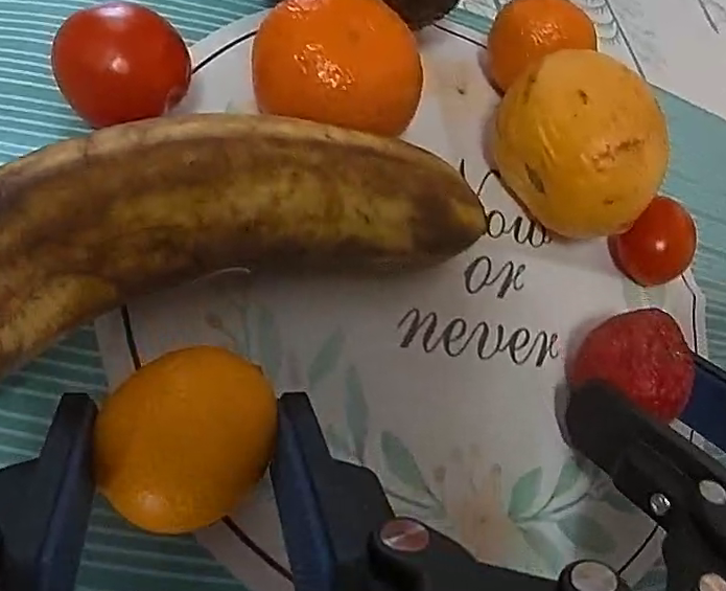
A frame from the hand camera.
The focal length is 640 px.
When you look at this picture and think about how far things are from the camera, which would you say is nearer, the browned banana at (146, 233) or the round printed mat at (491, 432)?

the browned banana

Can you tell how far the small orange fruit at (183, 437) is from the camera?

about 102 mm

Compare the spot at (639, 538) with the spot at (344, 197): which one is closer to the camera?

the spot at (344, 197)

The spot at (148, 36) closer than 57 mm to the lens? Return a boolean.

false

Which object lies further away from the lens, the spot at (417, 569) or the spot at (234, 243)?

the spot at (234, 243)

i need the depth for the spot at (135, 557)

about 115 mm

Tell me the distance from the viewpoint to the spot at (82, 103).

about 136 mm

